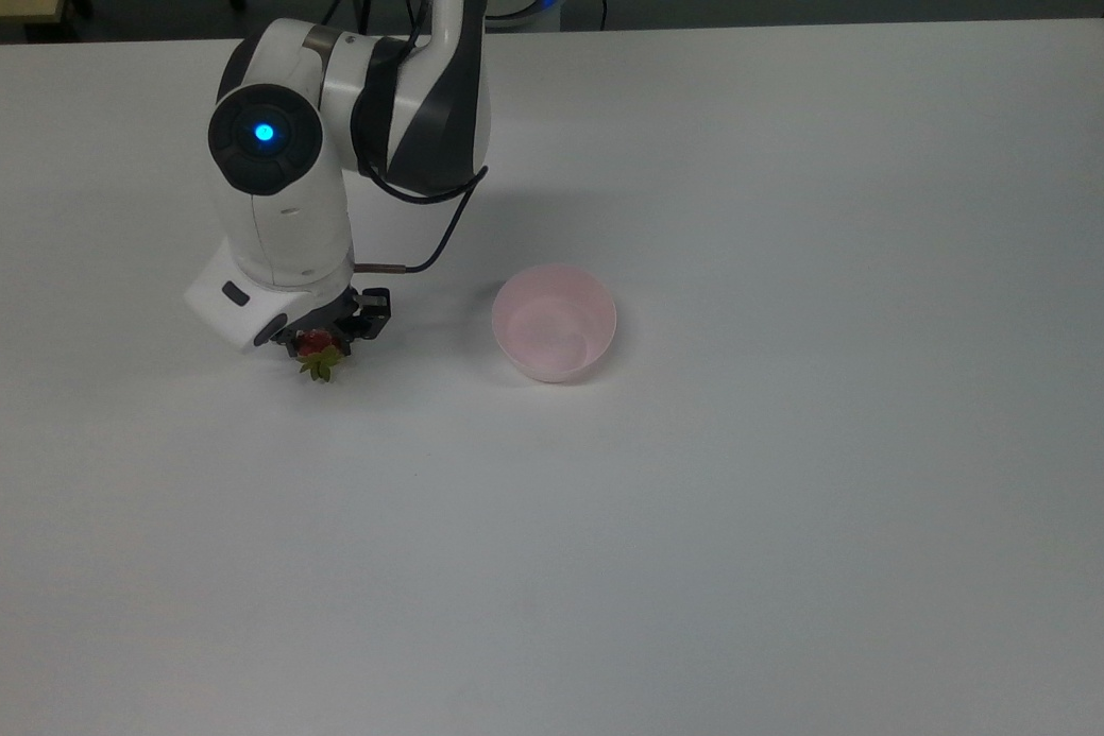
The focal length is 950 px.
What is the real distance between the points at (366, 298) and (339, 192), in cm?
20.8
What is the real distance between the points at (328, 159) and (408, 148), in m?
0.074
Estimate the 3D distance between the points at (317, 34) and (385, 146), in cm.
8.8
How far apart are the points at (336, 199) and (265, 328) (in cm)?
12.9
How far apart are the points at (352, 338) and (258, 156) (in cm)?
31.2
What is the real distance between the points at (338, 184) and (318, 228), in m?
0.033
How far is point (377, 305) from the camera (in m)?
0.832
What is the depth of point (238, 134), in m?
0.580
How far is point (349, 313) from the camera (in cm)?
82.5
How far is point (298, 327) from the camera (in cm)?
77.8
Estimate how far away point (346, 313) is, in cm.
82.4
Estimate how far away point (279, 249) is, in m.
0.635
